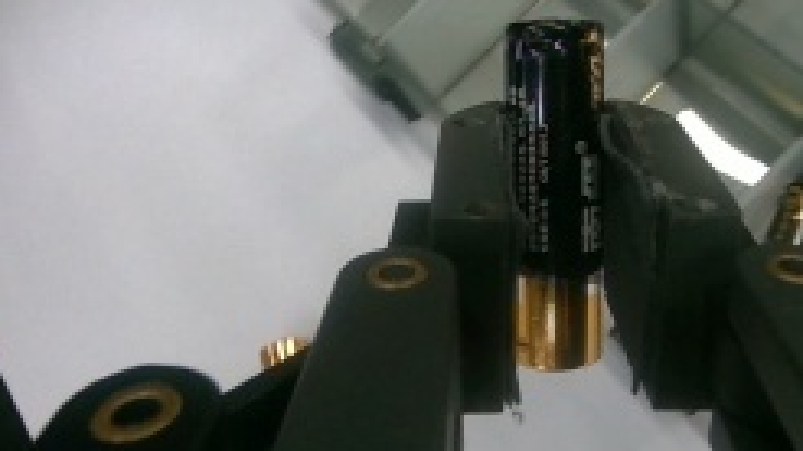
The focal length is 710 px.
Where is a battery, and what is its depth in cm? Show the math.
Position in the image: (553, 57)
Edges: (553, 21), (553, 367)
Size in the image = 367 - 21 = 346 px
Real size ≈ 4.5 cm
Depth = focal length × real size / size in the image = 710 × 4.5 / 346 = 9.2 cm
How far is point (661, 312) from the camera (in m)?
0.08
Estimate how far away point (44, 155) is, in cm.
26.6
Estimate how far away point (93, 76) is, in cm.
27.1
